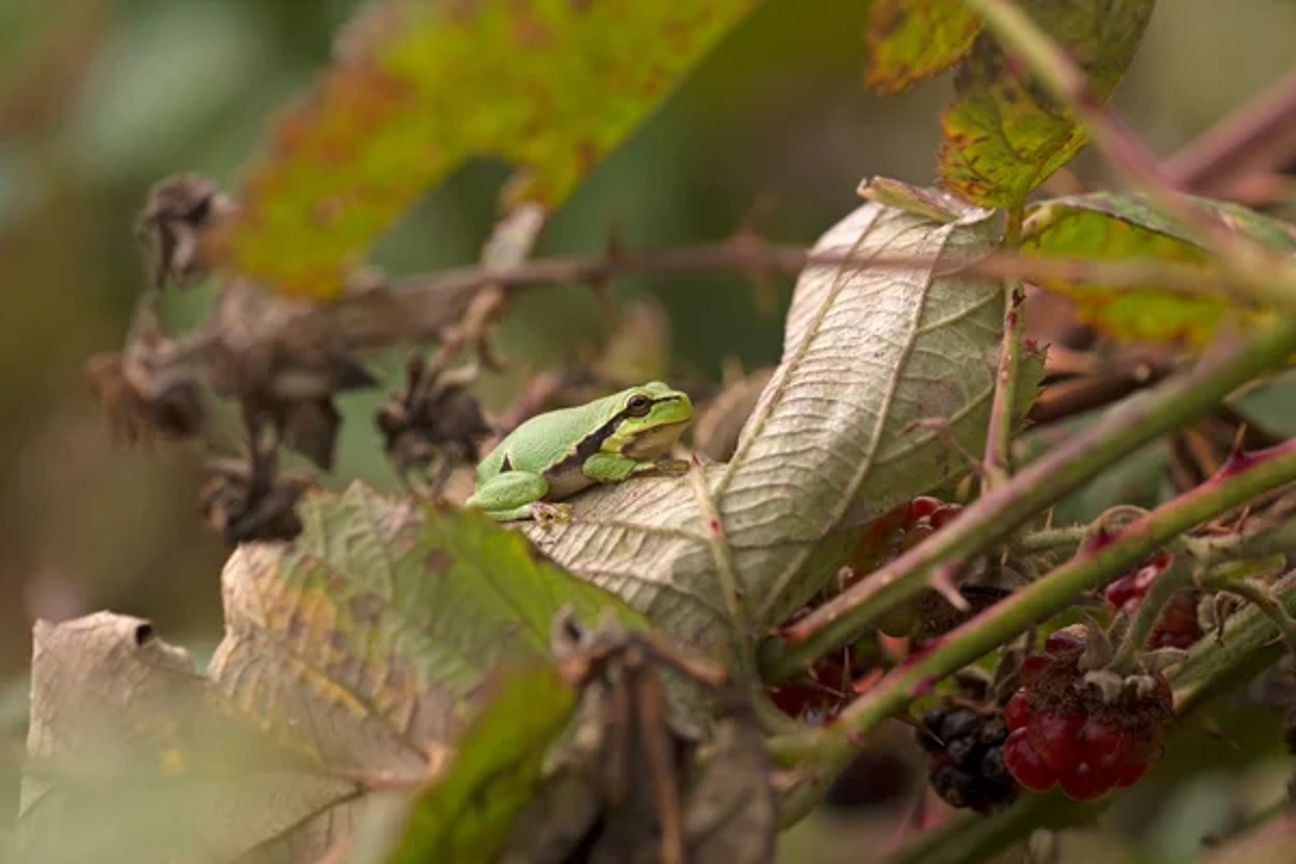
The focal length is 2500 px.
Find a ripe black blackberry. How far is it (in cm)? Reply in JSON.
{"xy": [966, 757], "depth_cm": 36.9}
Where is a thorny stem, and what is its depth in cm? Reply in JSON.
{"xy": [746, 253], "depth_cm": 29.3}
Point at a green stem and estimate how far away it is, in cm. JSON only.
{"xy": [1005, 368], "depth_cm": 34.4}
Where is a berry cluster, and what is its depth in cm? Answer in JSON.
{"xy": [1081, 726], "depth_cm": 34.1}
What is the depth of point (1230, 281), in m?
0.276
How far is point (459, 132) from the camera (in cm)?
30.4
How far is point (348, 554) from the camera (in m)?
0.332
